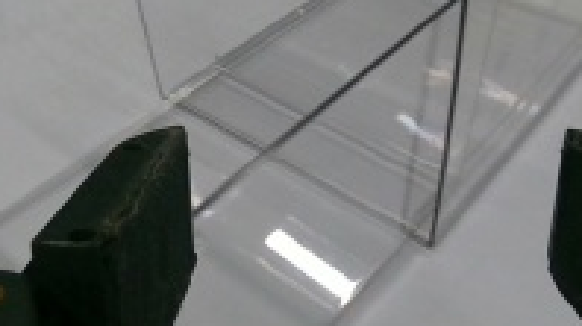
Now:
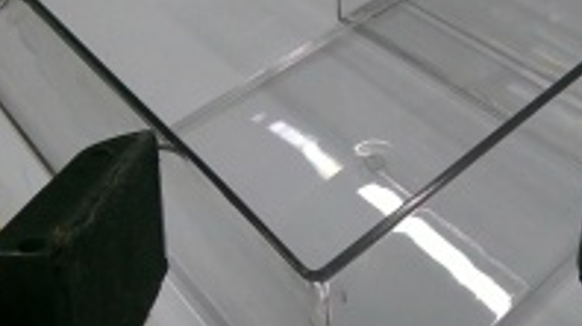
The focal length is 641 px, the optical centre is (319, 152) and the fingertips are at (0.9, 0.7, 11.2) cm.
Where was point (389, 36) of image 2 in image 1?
[208, 110]
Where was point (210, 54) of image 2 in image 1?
[38, 141]
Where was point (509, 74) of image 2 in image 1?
[318, 137]
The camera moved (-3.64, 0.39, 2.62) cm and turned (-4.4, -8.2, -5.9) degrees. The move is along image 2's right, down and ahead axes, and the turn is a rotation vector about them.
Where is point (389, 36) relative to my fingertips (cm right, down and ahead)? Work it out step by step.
Match in image 1: (208, 110)
Lens distortion: small
Without the rotation = (208, 110) rotated by (4.4, 8.2, 5.9) degrees = (308, 55)
Shift in x = 308 - 389 = -81 px
Pixels from centre = 308 - 319 = -11 px
Depth = (focal length * move right - pixels from centre * move ahead) / shift = (641 * (-3.64) - (-11) * 2.62) / (-81) = (-2333.24 - (-28.82)) / (-81) = -2304.42 / (-81) = 28.4 cm
Right of the camera = (x - centre x) * depth / focal length = (389 - 319) * 28.4 / 641 = 3.1 cm
Down from the camera = (y - centre y) * depth / focal length = (36 - 152) * 28.4 / 641 = -5.1 cm
From the fingertips = (right, down, depth) - fingertips = (3.1, -5.1, 28.4) - (0.9, 0.7, 11.2) = (2.2, -5.8, 17.2) cm
Is that point where the fingertips would close? no
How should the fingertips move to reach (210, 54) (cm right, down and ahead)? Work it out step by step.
Match in image 1: (38, 141)
Lens distortion: small
Without the rotation = (38, 141) rotated by (4.4, 8.2, 5.9) degrees = (145, 70)
Shift in x = 145 - 210 = -65 px
Pixels from centre = 145 - 319 = -174 px
Depth = (focal length * move right - pixels from centre * move ahead) / shift = (641 * (-3.64) - (-174) * 2.62) / (-65) = (-2333.24 - (-455.88)) / (-65) = -1877.36 / (-65) = 28.9 cm
Right of the camera = (x - centre x) * depth / focal length = (210 - 319) * 28.9 / 641 = -4.9 cm
Down from the camera = (y - centre y) * depth / focal length = (54 - 152) * 28.9 / 641 = -4.4 cm
From the fingertips = (right, down, depth) - fingertips = (-4.9, -4.4, 28.9) - (0.9, 0.7, 11.2) = (-5.8, -5.1, 17.7) cm
Is that point where the fingertips would close? no
